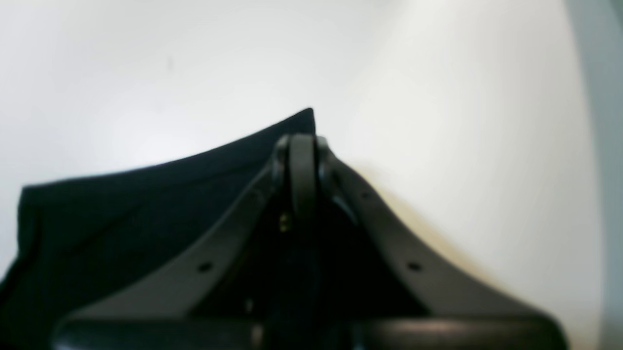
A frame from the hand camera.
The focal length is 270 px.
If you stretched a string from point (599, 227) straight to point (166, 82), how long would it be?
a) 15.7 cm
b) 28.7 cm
b
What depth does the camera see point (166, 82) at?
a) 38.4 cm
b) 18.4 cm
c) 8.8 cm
b
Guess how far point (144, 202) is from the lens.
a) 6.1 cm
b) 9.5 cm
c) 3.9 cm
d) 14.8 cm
d
